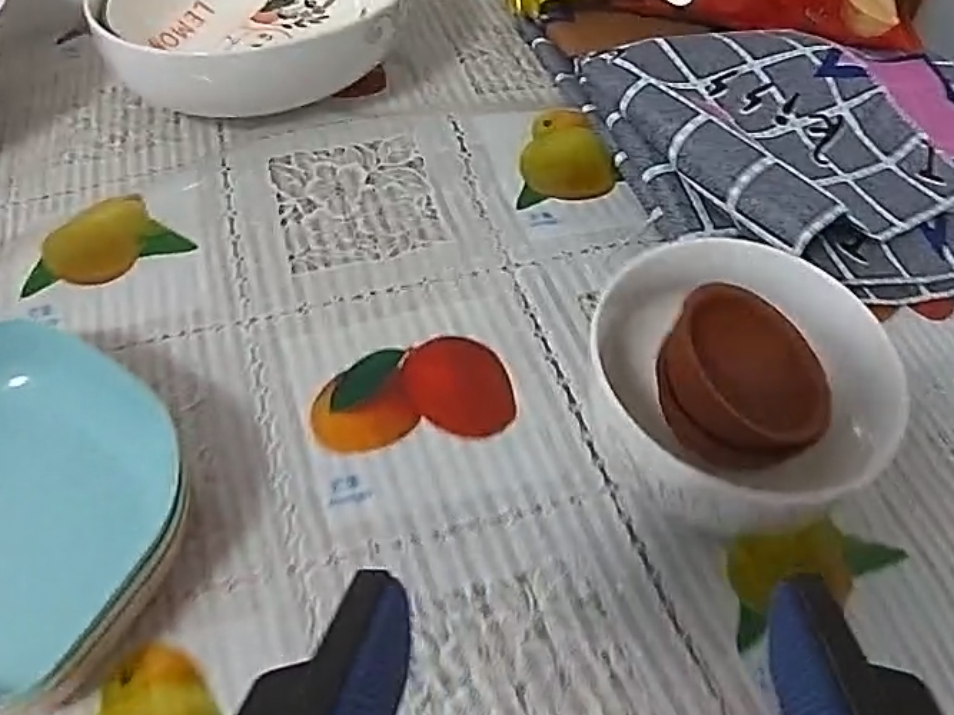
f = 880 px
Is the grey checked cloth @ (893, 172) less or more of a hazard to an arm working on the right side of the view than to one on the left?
More.
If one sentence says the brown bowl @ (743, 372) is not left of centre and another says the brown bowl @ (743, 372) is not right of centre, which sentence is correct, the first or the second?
The first.
